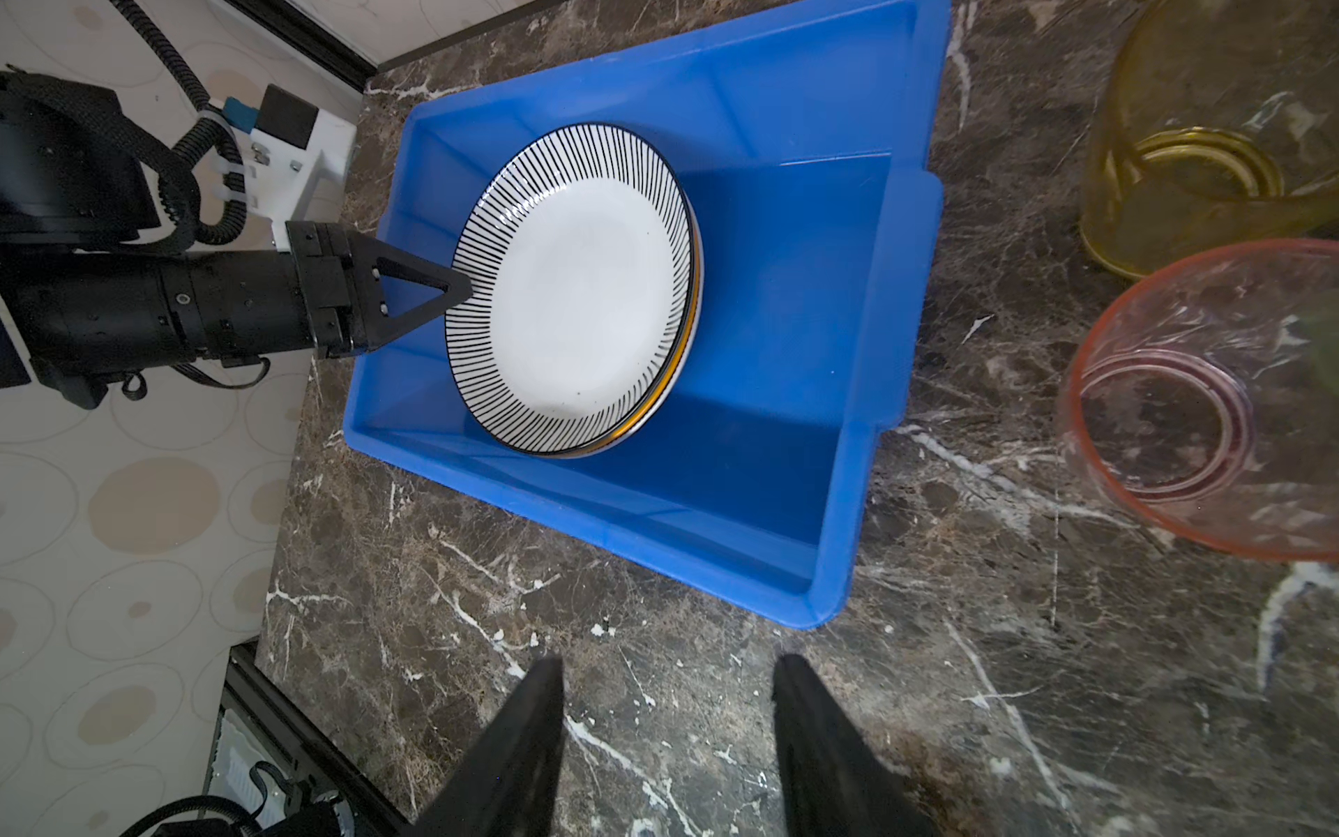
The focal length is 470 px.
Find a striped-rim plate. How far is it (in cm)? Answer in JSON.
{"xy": [580, 290], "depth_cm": 34.9}
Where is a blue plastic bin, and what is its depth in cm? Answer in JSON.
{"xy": [880, 348], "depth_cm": 17.3}
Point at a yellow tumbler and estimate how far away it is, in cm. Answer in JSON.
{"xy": [1197, 144], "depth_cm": 20.8}
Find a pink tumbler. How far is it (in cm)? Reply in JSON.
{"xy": [1197, 406], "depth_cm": 20.0}
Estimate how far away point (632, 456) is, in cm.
33.1
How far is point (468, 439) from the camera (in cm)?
41.5
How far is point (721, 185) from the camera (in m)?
0.320
